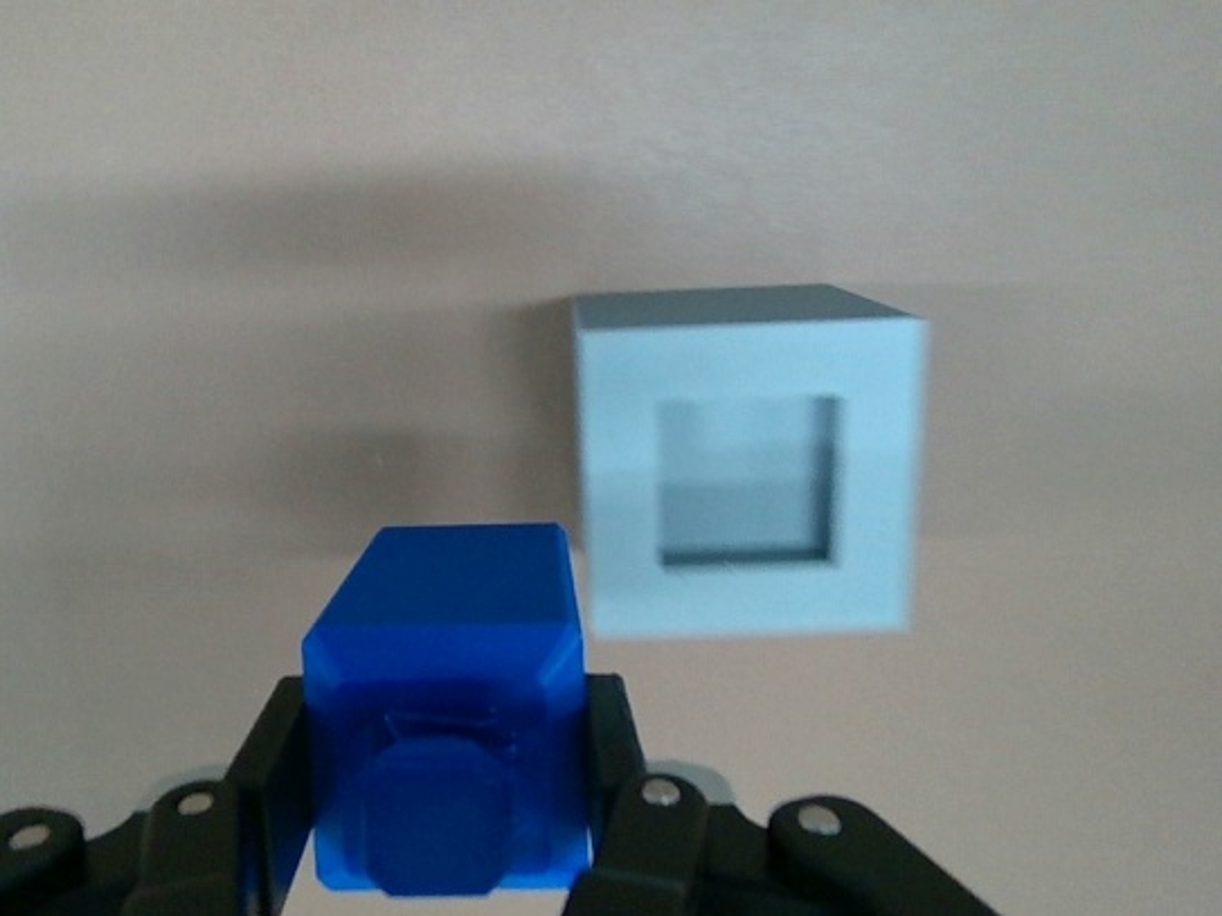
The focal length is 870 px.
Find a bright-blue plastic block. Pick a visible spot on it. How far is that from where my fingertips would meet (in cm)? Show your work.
Where the fingertips would meet: at (457, 695), depth ≈ 15.5 cm
Bright-blue plastic block: at (444, 676), depth ≈ 13.5 cm
Forward = object depth - fingertip depth = 13.5 - 15.5 = -2.0 cm
Right of the fingertips ≈ -0.1 cm
Down from the fingertips ≈ -1.0 cm
Distance = √(forward² + right² + down²) = √((-2.0)² + (-0.1)² + (-1.0)²) = 2.2 cm
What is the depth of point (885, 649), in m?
0.33
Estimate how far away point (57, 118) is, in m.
0.30
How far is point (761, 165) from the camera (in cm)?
29.6
